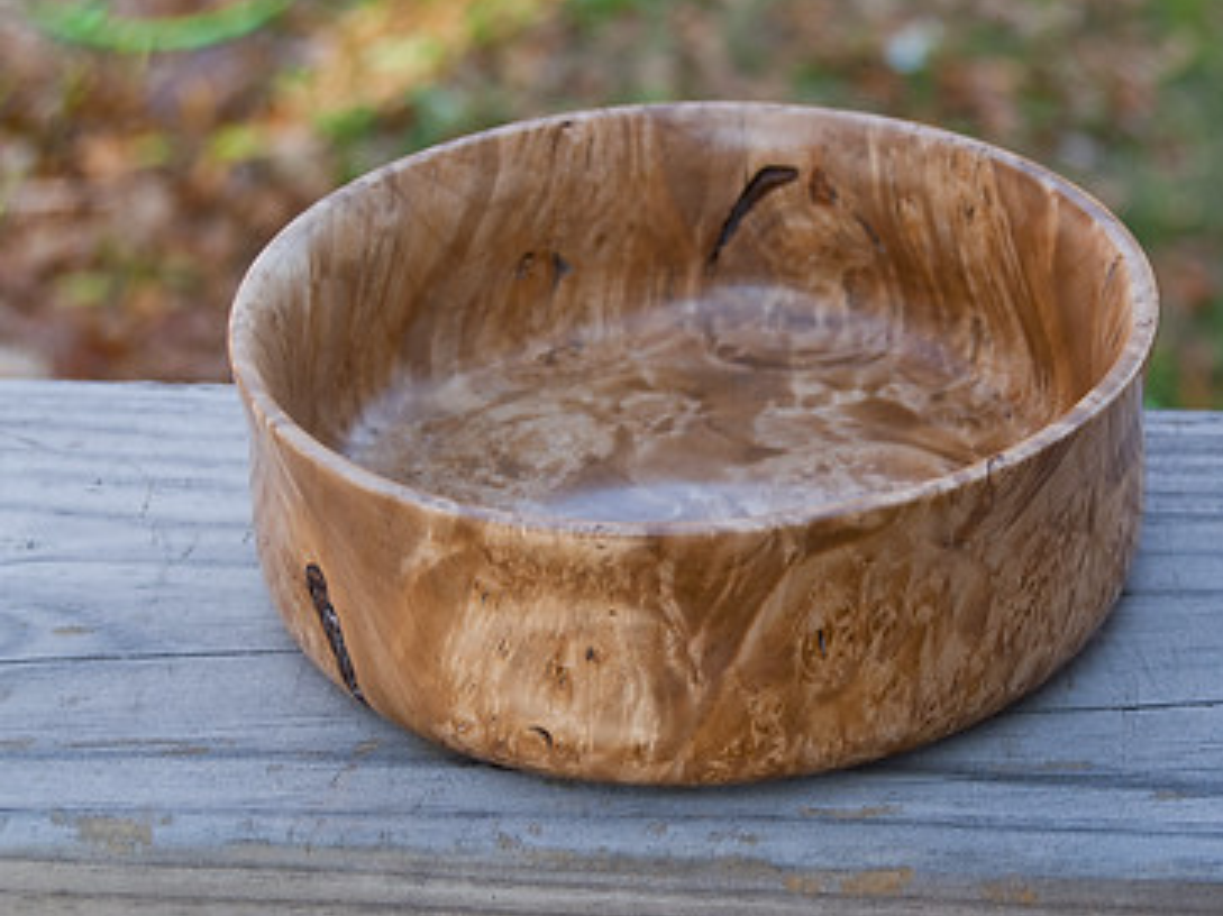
For a two-finger grasp, how wide is the wooden bowl at (695, 436) in m? Return JSON.
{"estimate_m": 0.21}
I'd like the distance from the camera to the wooden bowl at (695, 436). [m] Return JSON.
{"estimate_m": 0.62}
